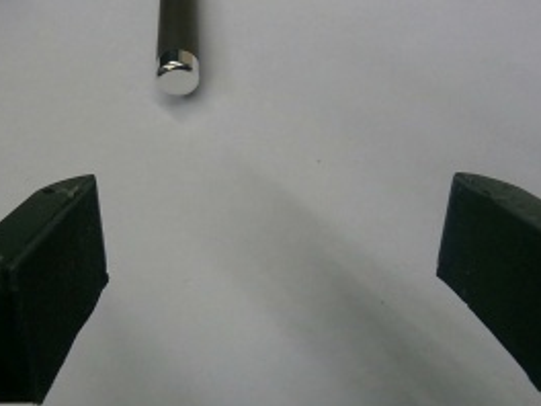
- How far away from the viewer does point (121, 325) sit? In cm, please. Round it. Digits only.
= 16
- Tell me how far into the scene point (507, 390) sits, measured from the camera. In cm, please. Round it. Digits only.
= 13
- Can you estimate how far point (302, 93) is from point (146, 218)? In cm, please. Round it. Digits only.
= 8
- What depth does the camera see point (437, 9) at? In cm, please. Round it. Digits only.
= 20
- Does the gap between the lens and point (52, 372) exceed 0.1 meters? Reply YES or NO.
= NO
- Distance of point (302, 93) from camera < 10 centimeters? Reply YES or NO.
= NO
